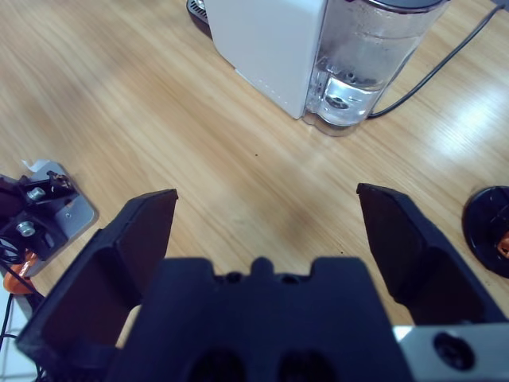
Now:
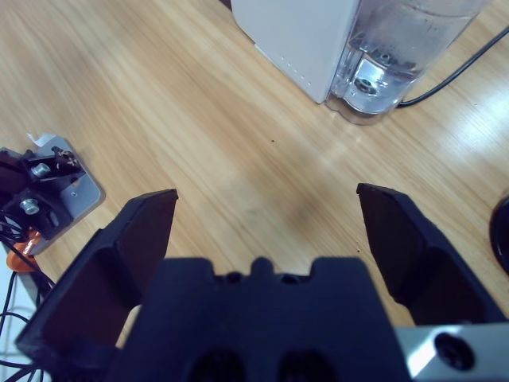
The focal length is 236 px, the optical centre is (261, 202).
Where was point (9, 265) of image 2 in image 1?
[7, 287]
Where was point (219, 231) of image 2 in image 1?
[209, 243]
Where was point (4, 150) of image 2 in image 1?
[1, 177]
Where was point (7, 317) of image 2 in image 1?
[5, 339]
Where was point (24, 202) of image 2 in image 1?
[20, 225]
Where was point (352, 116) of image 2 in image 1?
[328, 129]
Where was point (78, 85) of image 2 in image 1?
[70, 113]
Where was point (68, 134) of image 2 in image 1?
[62, 158]
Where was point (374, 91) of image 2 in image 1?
[347, 107]
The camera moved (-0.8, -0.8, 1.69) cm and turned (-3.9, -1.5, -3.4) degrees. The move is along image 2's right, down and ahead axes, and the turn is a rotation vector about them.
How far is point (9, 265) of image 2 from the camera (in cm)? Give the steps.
Same point in image 1: (7, 287)
Lens distortion: too large to triangulate
Estimated depth ≈ 24.9 cm
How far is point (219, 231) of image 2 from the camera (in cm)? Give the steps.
Same point in image 1: (209, 243)
Lens distortion: small
Without the rotation = (209, 243) rotated by (3.9, 1.5, 3.4) degrees = (214, 224)
Parallax in y = 224 - 231 = -7 px, too small to triangulate
Estimated depth ≈ 26.7 cm
